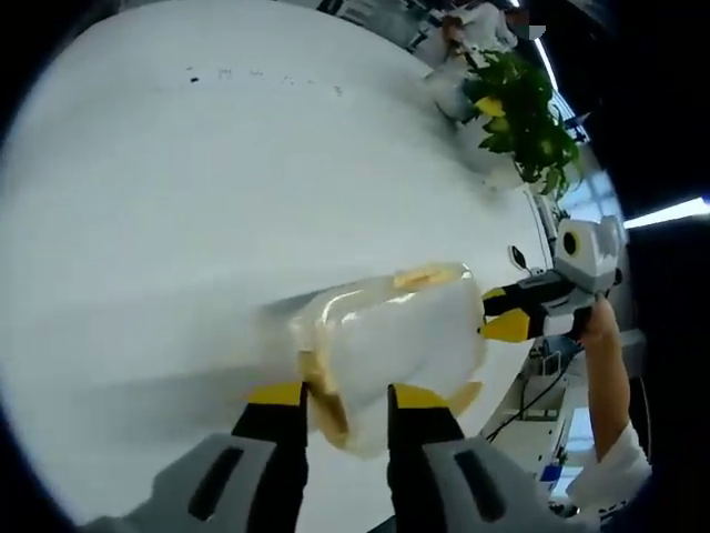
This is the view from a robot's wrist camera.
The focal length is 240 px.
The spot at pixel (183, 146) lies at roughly 14.6 cm from the camera.
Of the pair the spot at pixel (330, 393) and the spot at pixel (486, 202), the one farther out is the spot at pixel (486, 202).
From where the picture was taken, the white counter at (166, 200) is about 13.5 cm away.
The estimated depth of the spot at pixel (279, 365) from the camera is 16.2 cm.
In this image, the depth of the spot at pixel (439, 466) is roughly 4.4 cm.
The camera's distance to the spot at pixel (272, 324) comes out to 16.7 cm.
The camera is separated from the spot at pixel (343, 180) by 23.6 cm.
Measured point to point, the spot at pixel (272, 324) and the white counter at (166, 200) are 13.2 cm apart.
